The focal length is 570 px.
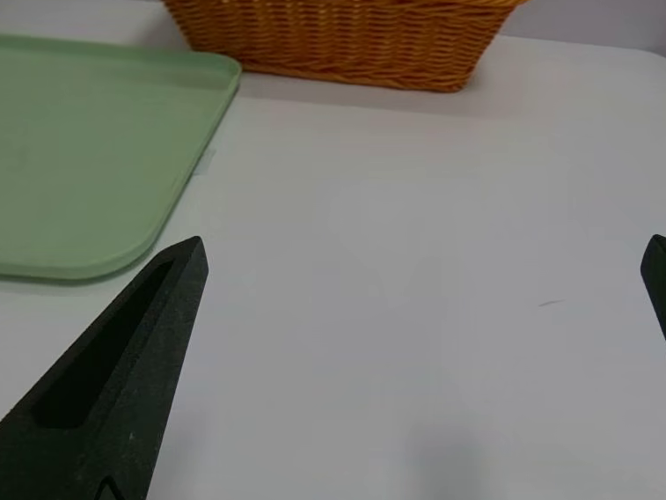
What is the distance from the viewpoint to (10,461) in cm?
6.8

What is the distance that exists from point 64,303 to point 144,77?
246 millimetres

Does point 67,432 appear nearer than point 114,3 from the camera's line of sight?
Yes

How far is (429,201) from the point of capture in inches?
13.56

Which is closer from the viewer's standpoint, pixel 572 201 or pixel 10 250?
pixel 10 250

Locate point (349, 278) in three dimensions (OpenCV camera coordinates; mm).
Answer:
(9, 15, 287)

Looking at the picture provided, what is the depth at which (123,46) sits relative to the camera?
47.4 centimetres

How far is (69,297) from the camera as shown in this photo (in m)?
0.268

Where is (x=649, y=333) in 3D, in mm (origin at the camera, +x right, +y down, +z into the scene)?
(153, 40, 263)

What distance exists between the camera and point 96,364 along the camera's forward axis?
86mm

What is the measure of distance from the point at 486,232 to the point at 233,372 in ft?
0.539

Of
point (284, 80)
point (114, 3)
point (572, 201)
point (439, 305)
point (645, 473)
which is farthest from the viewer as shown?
point (114, 3)

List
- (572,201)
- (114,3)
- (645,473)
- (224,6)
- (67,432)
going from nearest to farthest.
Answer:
1. (67,432)
2. (645,473)
3. (572,201)
4. (224,6)
5. (114,3)

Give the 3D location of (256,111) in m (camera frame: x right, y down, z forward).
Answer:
(-0.054, -0.100, 0.425)

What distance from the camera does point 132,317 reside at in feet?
0.312

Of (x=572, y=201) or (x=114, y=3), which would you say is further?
(x=114, y=3)

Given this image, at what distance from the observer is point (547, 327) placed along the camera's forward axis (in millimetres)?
264

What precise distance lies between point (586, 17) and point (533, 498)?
0.536m

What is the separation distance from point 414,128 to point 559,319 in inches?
7.89

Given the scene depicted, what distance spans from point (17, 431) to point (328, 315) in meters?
0.197

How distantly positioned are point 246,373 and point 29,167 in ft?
0.676

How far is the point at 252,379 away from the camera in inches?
9.26

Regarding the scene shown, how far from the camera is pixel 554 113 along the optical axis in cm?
45.1
